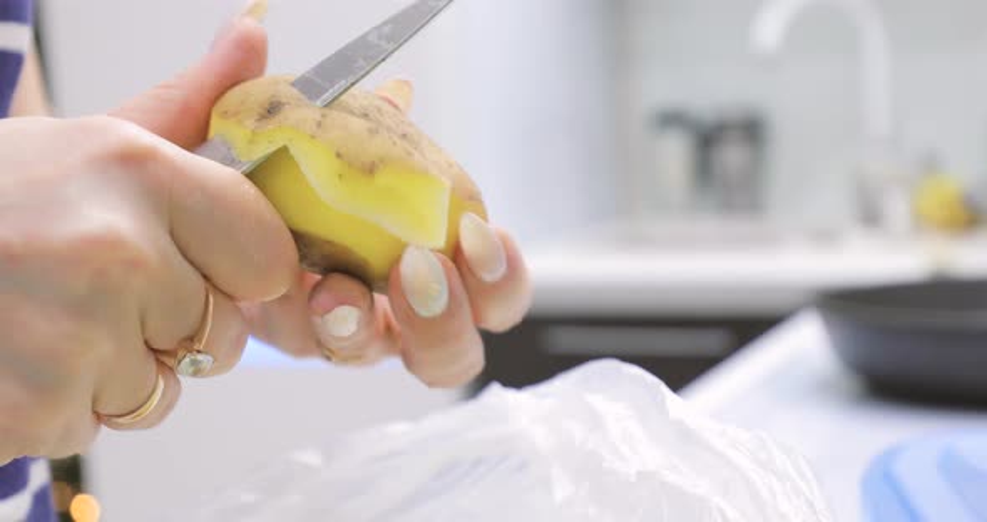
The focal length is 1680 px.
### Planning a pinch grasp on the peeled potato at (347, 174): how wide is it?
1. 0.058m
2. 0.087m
1.

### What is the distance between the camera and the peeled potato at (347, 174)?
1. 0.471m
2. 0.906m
1.

